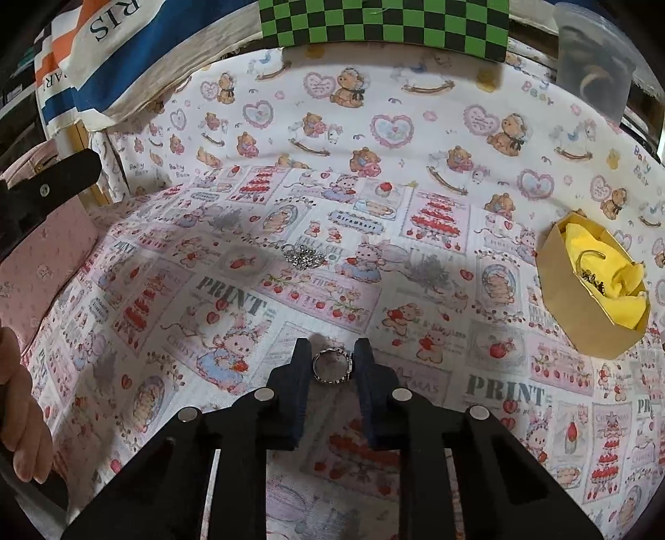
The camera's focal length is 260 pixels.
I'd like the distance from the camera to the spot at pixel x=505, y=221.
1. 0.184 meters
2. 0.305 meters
1.
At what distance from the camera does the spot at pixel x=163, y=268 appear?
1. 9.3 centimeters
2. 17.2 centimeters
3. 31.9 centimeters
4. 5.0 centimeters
2.
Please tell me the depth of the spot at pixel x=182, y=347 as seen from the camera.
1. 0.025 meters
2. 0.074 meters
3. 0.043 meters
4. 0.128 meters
4.
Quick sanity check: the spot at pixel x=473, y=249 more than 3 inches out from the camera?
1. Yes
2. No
1.
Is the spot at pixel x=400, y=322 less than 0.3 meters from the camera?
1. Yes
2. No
1.
